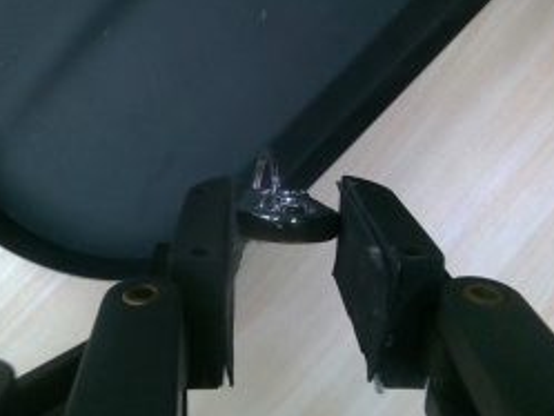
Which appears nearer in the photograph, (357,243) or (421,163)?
(357,243)

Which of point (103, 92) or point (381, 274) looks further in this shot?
point (103, 92)

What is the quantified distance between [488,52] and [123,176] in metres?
0.175

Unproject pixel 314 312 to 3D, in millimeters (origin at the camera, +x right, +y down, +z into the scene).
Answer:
(17, 48, 226)

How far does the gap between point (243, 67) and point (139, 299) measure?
0.150m

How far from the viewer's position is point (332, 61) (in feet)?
0.690

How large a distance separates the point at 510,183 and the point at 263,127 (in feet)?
0.408

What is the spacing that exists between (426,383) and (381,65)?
6.41 inches

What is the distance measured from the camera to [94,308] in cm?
20.2

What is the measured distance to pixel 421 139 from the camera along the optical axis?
0.741 ft

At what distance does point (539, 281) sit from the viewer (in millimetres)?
252

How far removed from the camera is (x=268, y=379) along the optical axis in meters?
0.225

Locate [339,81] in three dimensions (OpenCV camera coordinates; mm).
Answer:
(27, -56, 212)

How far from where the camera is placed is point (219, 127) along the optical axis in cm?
20.3

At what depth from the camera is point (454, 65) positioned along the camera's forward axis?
0.225 meters

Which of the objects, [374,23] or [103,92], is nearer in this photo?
[103,92]

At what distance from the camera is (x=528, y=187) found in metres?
0.243

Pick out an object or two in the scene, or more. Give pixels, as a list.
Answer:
- small ring-like trinket (281,212)
